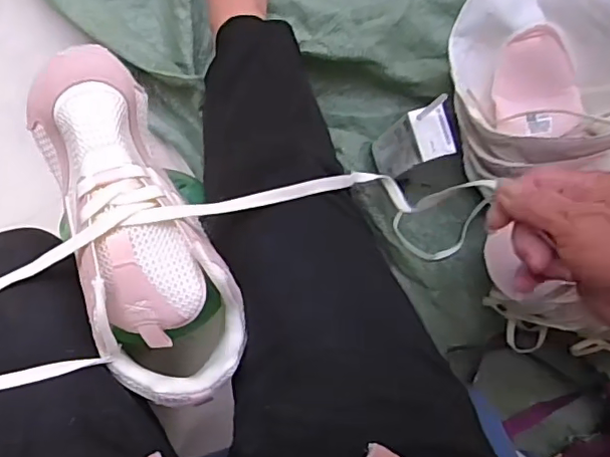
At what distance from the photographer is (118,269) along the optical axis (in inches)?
13.49

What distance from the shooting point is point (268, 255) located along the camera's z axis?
382mm

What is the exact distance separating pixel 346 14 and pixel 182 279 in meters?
0.517

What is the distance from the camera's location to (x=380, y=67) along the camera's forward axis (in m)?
0.714

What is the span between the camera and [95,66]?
35.7cm

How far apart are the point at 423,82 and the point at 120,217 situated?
1.616 feet

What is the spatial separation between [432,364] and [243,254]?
0.153 m

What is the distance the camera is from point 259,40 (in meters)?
0.573

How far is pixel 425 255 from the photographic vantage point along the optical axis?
766 millimetres

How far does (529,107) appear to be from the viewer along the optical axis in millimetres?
685

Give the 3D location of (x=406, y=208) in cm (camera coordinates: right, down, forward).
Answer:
(7.9, -1.3, 50.3)

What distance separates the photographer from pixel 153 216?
35.0cm

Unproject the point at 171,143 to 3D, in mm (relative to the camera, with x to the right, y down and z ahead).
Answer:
(-173, -103, 699)

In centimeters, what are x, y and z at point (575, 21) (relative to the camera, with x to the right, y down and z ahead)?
(26.9, -20.8, 67.2)

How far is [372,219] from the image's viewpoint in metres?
0.727
